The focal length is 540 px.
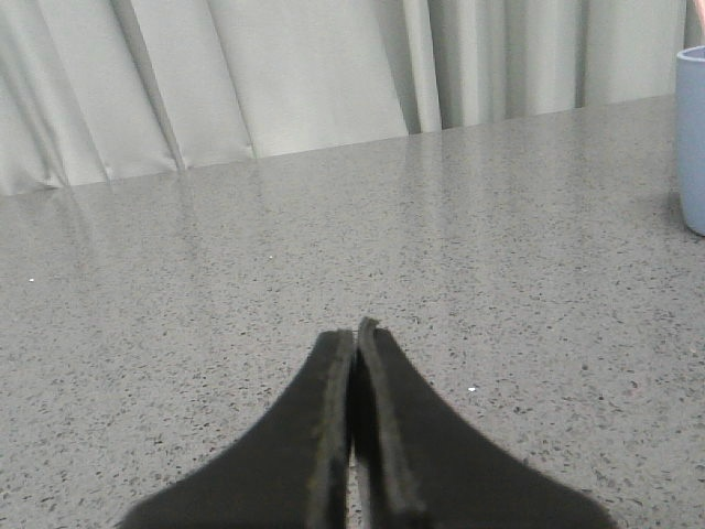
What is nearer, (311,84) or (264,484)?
(264,484)

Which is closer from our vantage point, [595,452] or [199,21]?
[595,452]

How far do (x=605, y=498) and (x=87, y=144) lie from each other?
64.4 centimetres

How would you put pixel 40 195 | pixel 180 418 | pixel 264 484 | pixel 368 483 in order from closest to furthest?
pixel 264 484, pixel 368 483, pixel 180 418, pixel 40 195

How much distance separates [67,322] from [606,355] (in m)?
0.31

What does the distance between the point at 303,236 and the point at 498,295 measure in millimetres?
171

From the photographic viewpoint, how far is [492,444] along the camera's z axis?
7.3cm

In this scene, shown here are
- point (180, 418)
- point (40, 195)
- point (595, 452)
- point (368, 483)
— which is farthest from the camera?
point (40, 195)

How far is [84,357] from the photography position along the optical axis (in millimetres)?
300

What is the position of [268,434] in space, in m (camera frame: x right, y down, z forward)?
(-0.012, 0.027, 0.075)

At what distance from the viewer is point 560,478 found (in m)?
0.19

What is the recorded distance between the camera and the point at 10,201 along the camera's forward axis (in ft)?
2.10

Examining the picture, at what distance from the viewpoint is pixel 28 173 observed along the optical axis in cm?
65.3

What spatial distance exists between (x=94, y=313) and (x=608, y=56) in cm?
65.7

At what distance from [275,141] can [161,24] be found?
177mm

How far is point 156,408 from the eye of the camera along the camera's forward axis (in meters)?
0.25

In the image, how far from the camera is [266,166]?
24.72 inches

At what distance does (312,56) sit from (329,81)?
0.03 m

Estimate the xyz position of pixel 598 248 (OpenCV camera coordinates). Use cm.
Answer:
(15.1, 0.5, 33.4)

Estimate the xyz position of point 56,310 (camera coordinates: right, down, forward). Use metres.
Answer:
(-0.196, 0.046, 0.359)

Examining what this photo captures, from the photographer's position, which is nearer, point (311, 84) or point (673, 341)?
point (673, 341)

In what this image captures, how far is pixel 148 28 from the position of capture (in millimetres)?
587

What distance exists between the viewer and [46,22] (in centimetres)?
58.0
